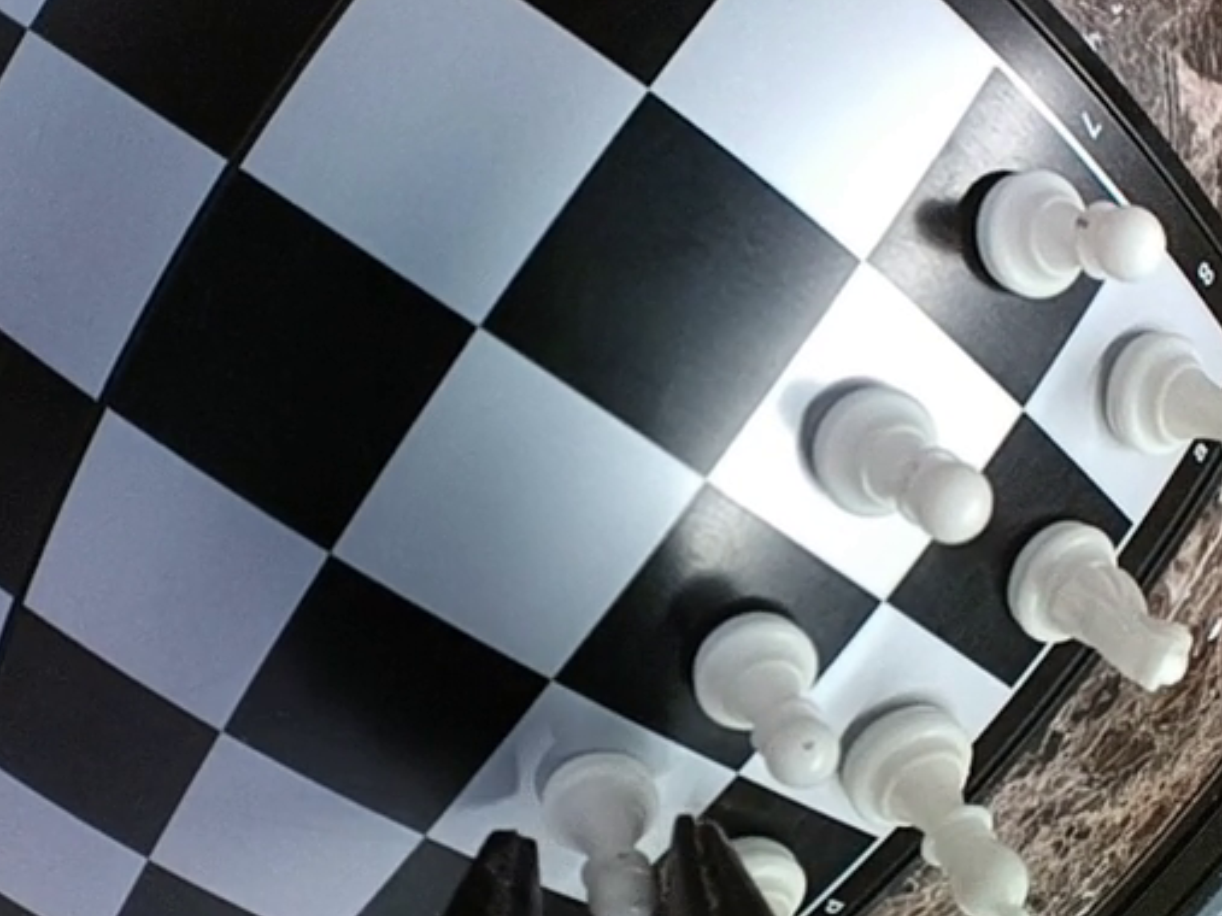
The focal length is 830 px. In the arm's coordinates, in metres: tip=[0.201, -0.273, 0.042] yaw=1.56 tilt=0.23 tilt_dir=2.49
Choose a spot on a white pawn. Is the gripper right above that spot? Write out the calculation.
White pawn: pixel (878, 456)
Where the gripper would land: (607, 861)
Error right in the picture ~ 0.031 m
Error up in the picture ~ 0.049 m
Picture right, in the arm's axes = (cos(yaw), sin(yaw)) = (cos(1.56), sin(1.56)) = (0.011, 1.000)
Picture up, in the arm's axes = (-sin(yaw), cos(yaw)) = (-1.000, 0.011)
Move = error right * picture right + error up * picture up = 0.031 * (0.011, 1.000) + 0.049 * (-1.000, 0.011) = (-0.049, 0.032) m
Goal = tip + move = (0.201, -0.273) + (-0.049, 0.032) = (0.152, -0.241) m
Length of the move = sqrt((-0.049)**2 + 0.032**2) = 0.059 m
Lined up (within 0.02 m)? 0.059 >= 0.02, so no
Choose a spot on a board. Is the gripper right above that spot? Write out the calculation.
Board: pixel (369, 244)
Where the gripper would land: (607, 861)
Error right in the picture ~ -0.023 m
Error up in the picture ~ 0.073 m
Picture right, in the arm's axes = (cos(yaw), sin(yaw)) = (cos(1.56), sin(1.56)) = (0.011, 1.000)
Picture up, in the arm's axes = (-sin(yaw), cos(yaw)) = (-1.000, 0.011)
Move = error right * picture right + error up * picture up = -0.023 * (0.011, 1.000) + 0.073 * (-1.000, 0.011) = (-0.073, -0.022) m
Goal = tip + move = (0.201, -0.273) + (-0.073, -0.022) = (0.128, -0.295) m
Length of the move = sqrt((-0.073)**2 + (-0.022)**2) = 0.076 m
Lined up (within 0.02 m)? 0.076 >= 0.02, so no
